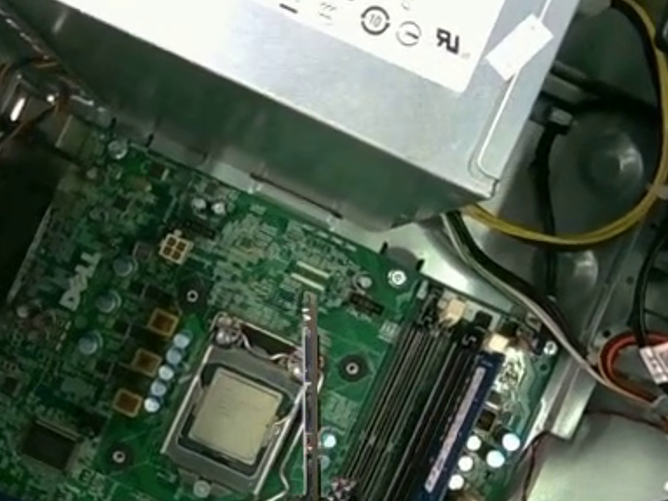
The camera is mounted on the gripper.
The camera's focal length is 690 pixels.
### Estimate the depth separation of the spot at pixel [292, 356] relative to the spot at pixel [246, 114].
10.9 cm.

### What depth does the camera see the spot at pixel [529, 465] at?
31.0 cm.

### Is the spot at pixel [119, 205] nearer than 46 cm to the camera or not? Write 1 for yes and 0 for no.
1

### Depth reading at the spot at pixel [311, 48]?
15.7 cm.

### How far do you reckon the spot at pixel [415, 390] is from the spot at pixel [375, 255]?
5.9 cm.

